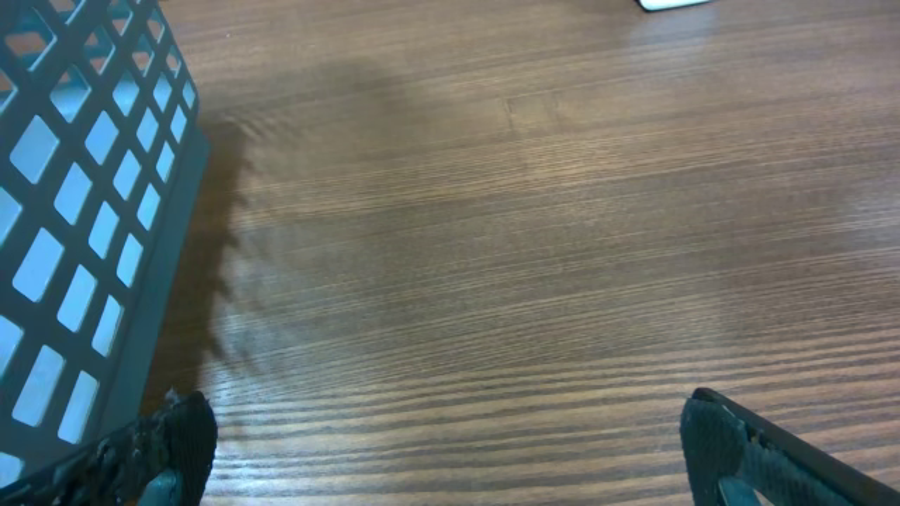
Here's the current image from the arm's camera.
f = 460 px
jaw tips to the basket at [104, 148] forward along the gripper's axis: 14.1 centimetres.
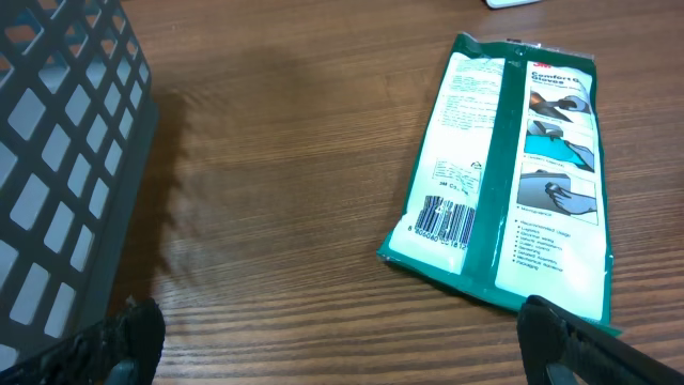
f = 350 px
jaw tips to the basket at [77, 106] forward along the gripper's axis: 14.0 centimetres.
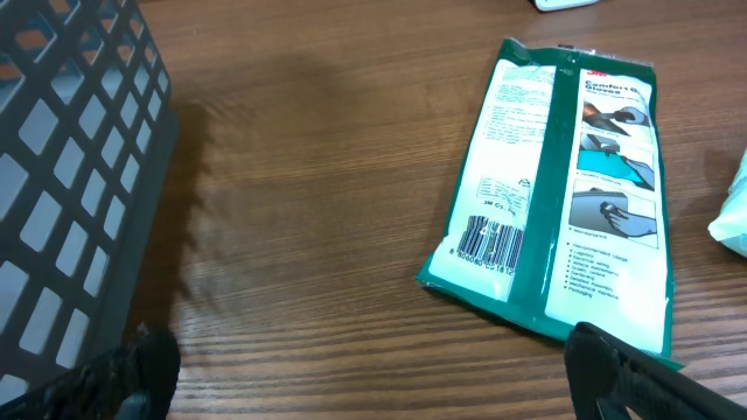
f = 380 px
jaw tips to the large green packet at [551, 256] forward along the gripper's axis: 12.1 centimetres.
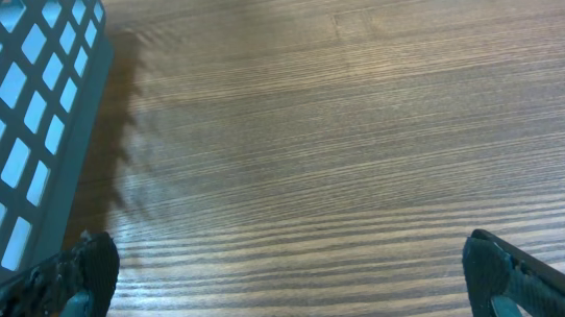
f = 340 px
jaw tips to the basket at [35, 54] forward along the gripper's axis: 14.1 centimetres.
